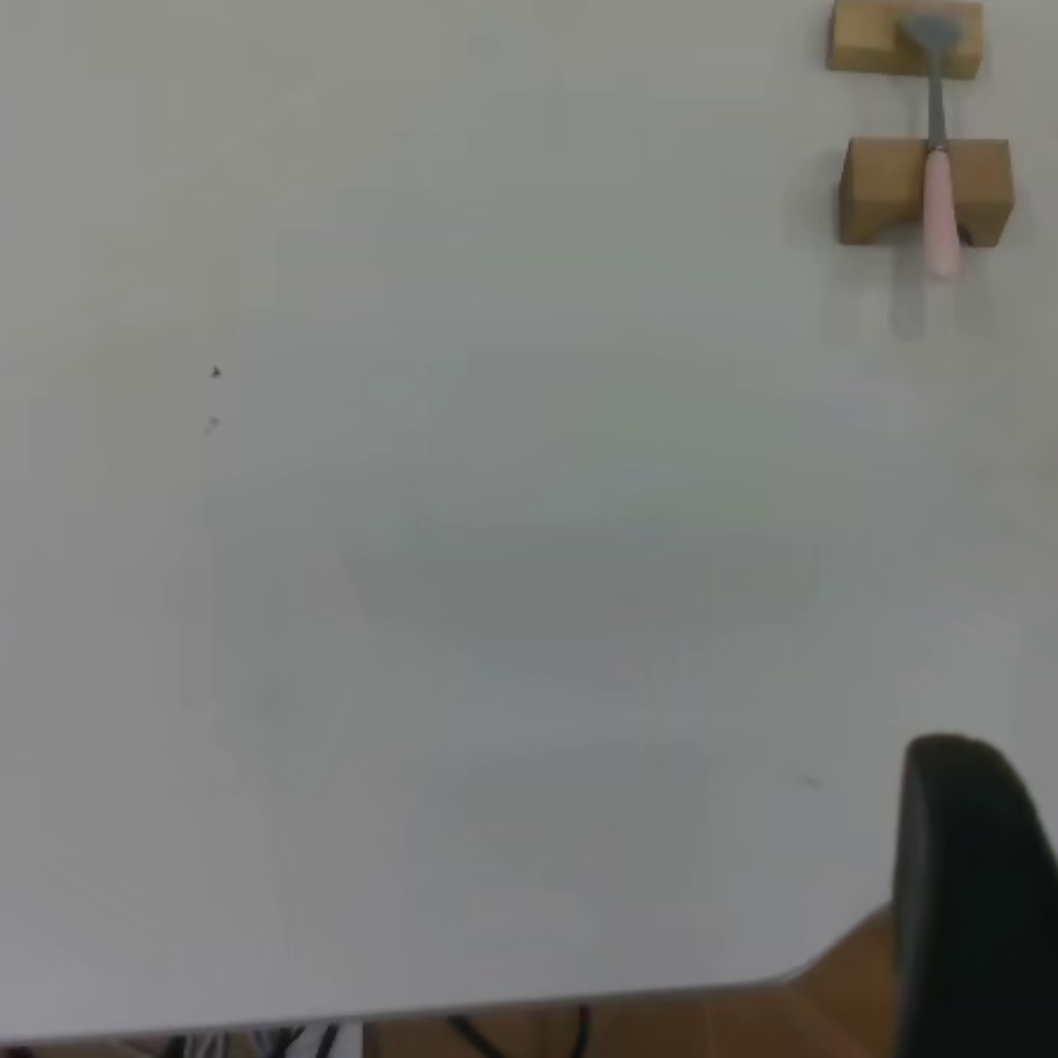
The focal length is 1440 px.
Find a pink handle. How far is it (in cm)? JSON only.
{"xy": [939, 220], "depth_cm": 50.8}
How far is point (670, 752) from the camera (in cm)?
46.5
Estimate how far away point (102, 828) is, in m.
0.458
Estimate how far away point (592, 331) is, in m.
0.534
